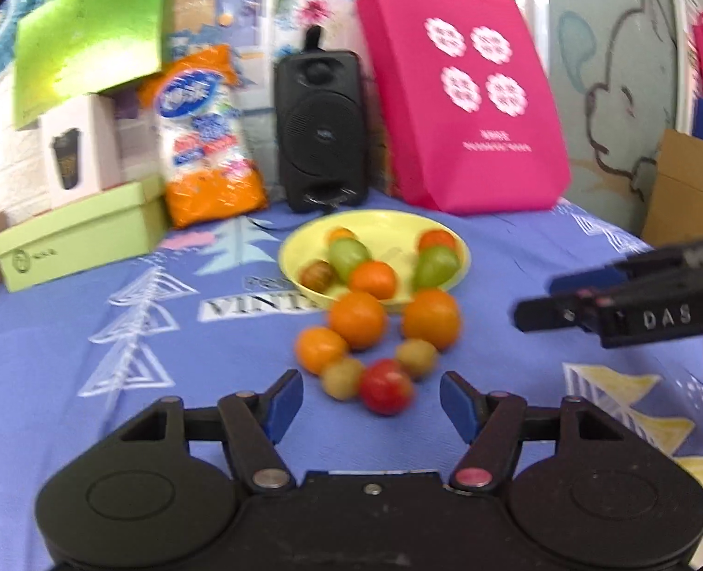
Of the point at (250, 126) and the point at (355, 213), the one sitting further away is the point at (250, 126).
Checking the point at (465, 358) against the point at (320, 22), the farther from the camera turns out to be the point at (320, 22).
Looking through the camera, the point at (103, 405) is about 18.1 centimeters away.
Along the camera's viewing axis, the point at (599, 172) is 75.5 centimeters out.
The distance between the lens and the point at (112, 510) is 4.1 centimeters.
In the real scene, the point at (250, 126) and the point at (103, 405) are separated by 47.5 centimeters, point to point.
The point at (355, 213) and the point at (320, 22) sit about 35.7 centimeters from each other.
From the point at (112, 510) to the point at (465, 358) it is 22.0 centimeters.
